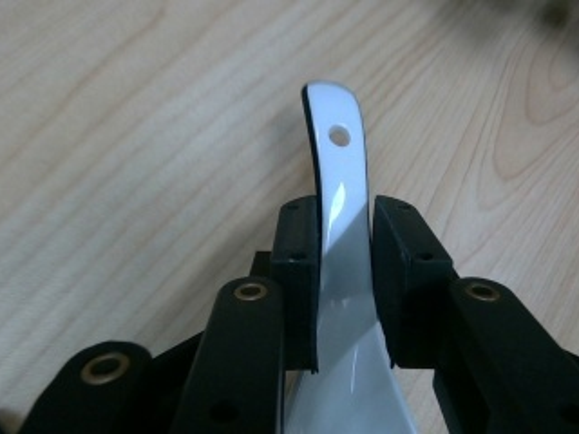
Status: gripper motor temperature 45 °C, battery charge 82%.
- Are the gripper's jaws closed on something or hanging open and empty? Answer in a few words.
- Closed around a white handle.
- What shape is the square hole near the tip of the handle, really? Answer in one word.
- Round
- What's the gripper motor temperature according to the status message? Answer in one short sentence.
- The gripper motor temperature is 45 °C.
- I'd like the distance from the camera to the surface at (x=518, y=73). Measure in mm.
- 151 mm
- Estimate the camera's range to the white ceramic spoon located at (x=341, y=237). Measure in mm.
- 95 mm
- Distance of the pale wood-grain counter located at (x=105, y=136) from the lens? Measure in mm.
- 123 mm
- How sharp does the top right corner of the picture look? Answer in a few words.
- Blurry and out of focus.
